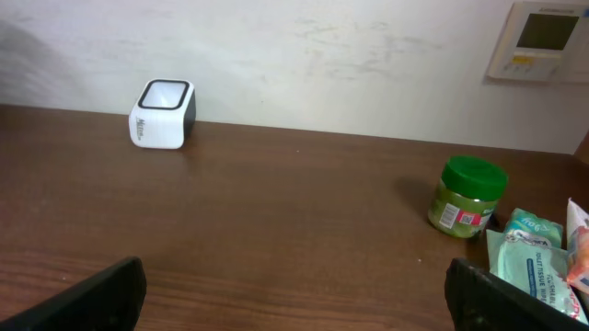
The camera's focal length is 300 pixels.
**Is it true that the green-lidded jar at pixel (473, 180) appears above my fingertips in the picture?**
yes

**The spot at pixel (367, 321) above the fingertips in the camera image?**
no

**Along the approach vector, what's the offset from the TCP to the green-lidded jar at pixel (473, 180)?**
22.6 centimetres

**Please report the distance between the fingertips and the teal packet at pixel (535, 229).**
38.7 centimetres

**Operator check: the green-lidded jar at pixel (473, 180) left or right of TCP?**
right

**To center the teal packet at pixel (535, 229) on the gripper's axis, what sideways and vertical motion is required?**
right: 28.6 centimetres; down: 14.4 centimetres

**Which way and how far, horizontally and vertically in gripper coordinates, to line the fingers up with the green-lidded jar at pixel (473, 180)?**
right: 20.3 centimetres; down: 8.4 centimetres

